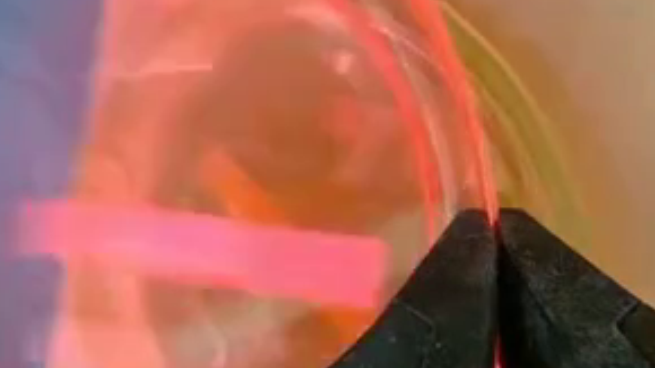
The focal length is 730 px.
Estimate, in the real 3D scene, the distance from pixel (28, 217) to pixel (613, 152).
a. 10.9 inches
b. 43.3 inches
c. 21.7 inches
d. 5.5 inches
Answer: a
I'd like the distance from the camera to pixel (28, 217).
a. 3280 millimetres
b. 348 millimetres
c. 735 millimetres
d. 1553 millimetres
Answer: b
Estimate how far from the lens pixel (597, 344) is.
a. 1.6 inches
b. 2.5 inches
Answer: b
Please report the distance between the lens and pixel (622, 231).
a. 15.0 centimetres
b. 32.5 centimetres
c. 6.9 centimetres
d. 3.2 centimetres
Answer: a
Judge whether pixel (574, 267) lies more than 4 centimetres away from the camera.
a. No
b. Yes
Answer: b
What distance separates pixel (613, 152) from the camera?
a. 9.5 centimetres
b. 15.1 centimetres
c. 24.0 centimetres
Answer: b
